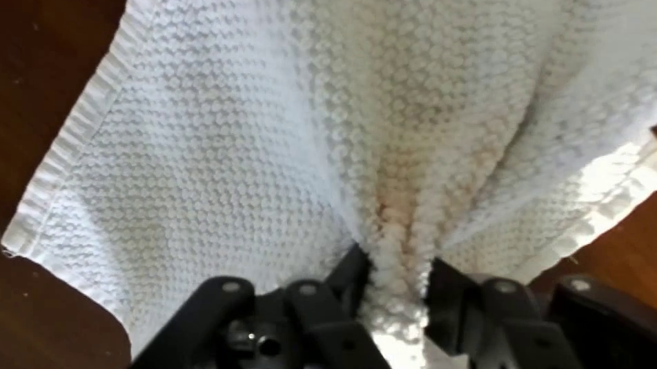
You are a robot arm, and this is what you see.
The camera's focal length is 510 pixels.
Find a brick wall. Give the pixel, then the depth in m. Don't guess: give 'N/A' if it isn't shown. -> N/A
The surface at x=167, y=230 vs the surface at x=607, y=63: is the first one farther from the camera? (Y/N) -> Y
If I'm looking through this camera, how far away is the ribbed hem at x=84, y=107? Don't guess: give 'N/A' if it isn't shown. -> 0.189 metres
